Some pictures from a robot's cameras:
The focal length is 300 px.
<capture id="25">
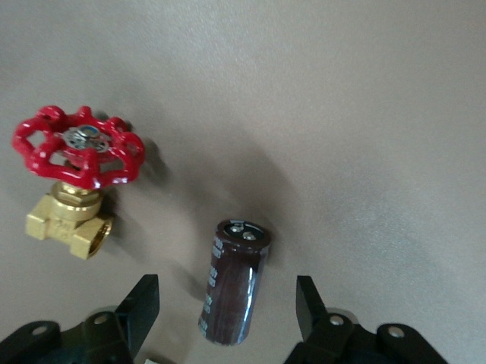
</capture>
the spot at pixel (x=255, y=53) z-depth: 14.4 centimetres.
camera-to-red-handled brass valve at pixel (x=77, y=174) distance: 11.6 centimetres.
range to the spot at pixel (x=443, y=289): 17.6 centimetres.
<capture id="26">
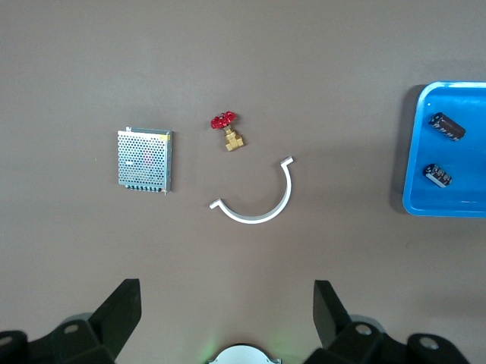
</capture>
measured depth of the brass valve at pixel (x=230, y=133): 58.3 centimetres.
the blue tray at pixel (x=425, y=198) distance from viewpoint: 62.4 centimetres.
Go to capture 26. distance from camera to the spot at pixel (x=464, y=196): 62.0 centimetres.
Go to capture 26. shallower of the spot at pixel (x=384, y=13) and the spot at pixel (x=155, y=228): The spot at pixel (x=384, y=13).
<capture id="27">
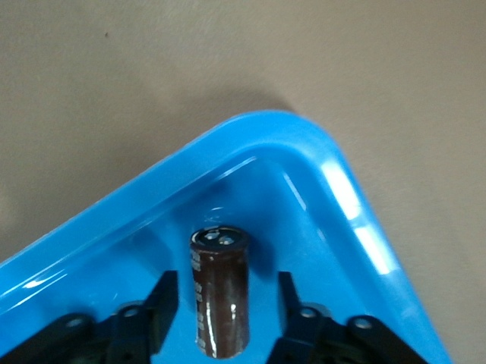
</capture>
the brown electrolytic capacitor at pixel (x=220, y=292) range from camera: 13.4 centimetres.
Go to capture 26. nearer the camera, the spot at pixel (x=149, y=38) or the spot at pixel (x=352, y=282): The spot at pixel (x=149, y=38).
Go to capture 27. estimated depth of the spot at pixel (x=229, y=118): 14.5 centimetres.
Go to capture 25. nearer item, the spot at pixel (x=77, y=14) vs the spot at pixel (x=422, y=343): The spot at pixel (x=422, y=343).
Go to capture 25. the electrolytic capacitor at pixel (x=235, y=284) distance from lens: 15.0 centimetres.
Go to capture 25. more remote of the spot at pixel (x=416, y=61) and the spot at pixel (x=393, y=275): The spot at pixel (x=393, y=275).
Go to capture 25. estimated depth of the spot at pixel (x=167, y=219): 17.0 centimetres.
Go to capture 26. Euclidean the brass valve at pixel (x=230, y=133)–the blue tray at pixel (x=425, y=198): 43.4 centimetres.
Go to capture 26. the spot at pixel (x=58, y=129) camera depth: 61.9 centimetres.
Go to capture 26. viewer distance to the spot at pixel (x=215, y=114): 60.2 centimetres.
